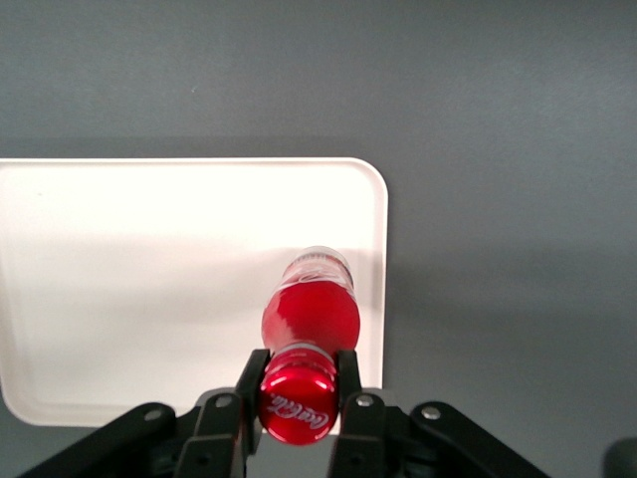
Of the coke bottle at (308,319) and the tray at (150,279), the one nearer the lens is the coke bottle.
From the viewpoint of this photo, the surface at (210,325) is fourteen inches away.
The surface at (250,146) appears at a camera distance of thirteen inches.
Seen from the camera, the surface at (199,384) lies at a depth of fourteen inches.
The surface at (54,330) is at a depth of fourteen inches.
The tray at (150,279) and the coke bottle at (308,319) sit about nine inches from each other.
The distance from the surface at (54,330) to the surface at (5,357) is two inches.
